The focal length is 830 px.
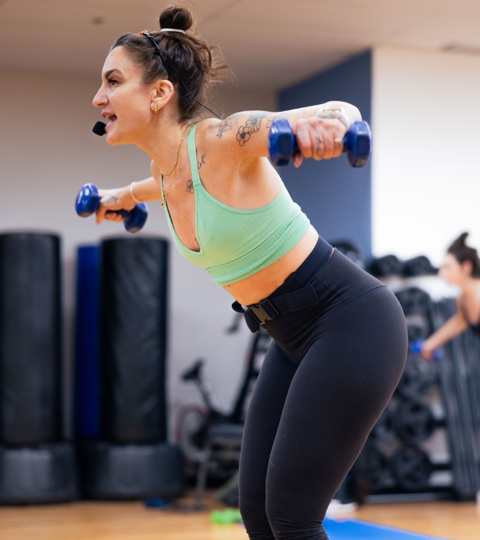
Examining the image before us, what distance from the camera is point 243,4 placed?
14.5ft

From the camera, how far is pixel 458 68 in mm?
5410

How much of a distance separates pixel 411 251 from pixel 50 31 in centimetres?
257

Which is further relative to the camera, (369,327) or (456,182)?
(456,182)

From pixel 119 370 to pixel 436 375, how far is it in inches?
76.3

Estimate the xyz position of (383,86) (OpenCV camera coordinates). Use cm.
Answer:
(90, -115, 521)

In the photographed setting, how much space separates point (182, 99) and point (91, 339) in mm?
3761

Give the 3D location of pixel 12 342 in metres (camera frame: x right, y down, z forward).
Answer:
(-1.36, 0.43, 4.98)

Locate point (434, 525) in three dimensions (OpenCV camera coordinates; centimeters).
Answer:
(99, 130, 423)

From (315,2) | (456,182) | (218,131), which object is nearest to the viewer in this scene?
(218,131)

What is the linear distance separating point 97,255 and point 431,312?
7.17 feet

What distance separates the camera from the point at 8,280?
5020 mm

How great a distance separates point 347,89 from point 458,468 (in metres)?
2.47

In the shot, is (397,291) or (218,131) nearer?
(218,131)

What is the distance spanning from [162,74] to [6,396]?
353 cm

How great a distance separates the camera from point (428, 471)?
5.02 metres

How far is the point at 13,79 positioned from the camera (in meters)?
5.57

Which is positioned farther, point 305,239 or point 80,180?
point 80,180

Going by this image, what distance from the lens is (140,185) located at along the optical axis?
2250 millimetres

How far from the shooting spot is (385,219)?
5211 millimetres

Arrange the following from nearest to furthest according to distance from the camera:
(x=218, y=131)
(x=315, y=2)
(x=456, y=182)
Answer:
1. (x=218, y=131)
2. (x=315, y=2)
3. (x=456, y=182)

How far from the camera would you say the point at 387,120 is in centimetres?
523

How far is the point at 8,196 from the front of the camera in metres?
5.56
